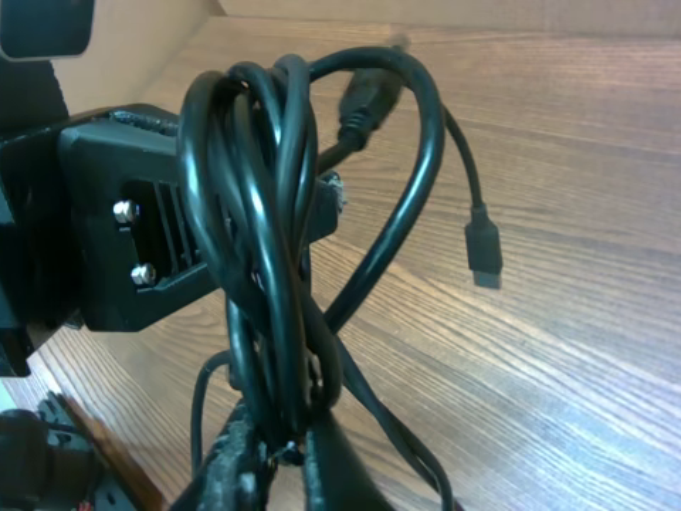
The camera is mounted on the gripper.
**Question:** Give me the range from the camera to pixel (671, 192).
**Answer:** 45.9 cm

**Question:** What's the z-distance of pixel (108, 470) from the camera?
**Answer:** 48.9 cm

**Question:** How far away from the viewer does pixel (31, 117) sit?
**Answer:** 13.6 cm

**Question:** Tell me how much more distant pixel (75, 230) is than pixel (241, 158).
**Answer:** 5.0 cm

